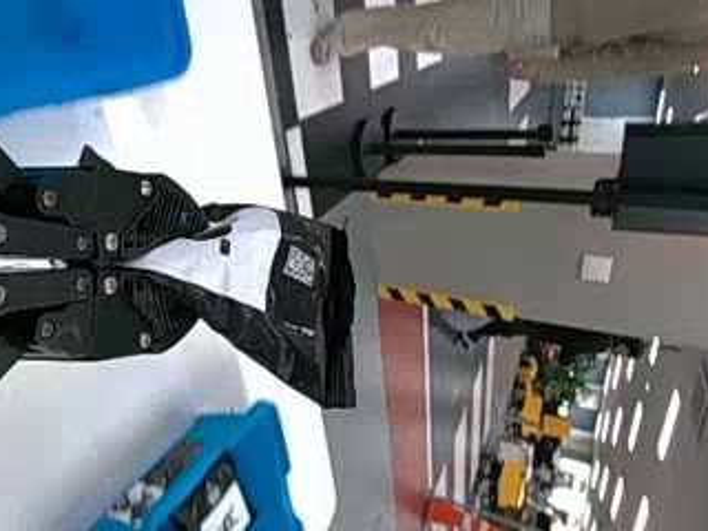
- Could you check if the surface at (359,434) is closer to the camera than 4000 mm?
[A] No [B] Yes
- [B]
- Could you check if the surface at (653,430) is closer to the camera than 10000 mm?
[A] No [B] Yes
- [B]
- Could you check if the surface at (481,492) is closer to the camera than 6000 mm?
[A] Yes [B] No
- [B]
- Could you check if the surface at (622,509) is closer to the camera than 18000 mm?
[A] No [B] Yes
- [B]
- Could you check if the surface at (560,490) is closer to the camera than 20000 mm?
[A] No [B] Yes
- [B]
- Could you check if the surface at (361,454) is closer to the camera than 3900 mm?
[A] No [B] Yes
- [B]
